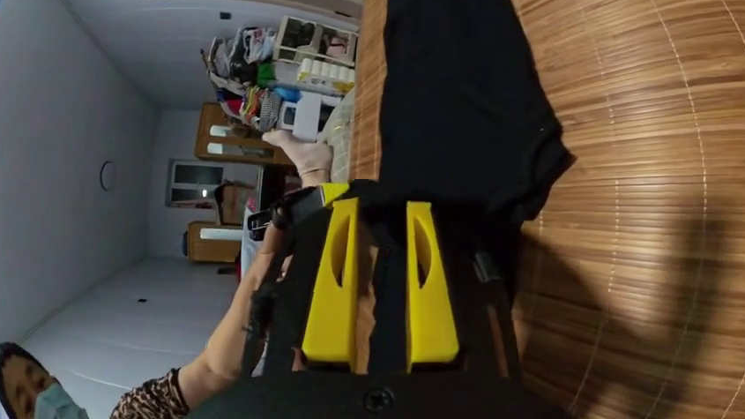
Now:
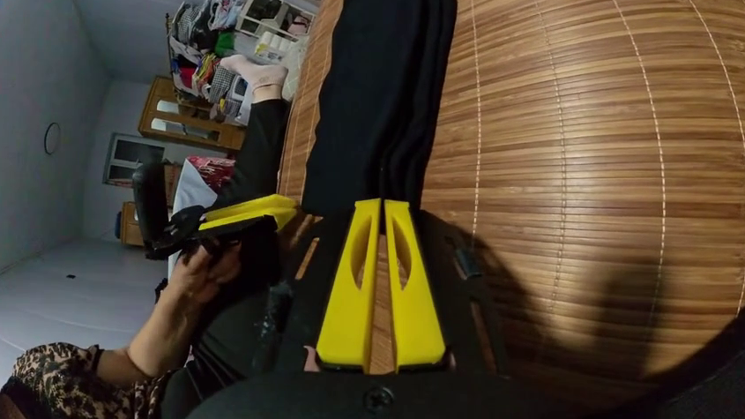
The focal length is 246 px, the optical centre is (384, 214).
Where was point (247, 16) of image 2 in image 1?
[282, 45]
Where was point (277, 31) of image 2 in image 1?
[315, 56]
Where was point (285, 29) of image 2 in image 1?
[323, 53]
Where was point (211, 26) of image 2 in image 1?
[248, 60]
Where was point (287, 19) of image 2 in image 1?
[324, 42]
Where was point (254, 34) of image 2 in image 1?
[293, 62]
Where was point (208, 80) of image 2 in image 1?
[256, 113]
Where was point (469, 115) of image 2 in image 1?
hidden
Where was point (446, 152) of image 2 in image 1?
hidden
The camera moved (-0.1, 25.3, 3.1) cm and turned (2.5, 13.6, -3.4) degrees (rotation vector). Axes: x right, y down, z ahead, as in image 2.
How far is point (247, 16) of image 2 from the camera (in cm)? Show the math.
Same point in image 1: (282, 45)
Lens distortion: too large to triangulate
Depth by eye ~ 148.3 cm
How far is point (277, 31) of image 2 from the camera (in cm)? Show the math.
Same point in image 1: (315, 56)
Lens distortion: too large to triangulate
Depth by eye ~ 167.3 cm
